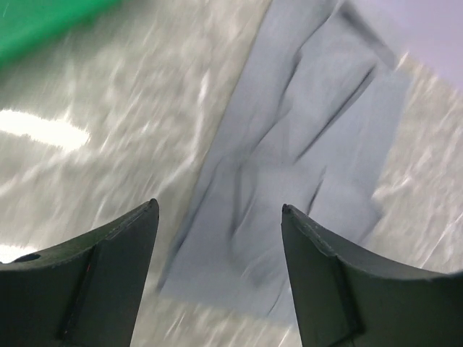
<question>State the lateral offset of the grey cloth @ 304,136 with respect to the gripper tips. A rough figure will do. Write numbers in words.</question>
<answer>Right ten centimetres</answer>
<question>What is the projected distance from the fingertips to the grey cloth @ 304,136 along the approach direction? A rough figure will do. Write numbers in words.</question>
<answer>Nineteen centimetres</answer>
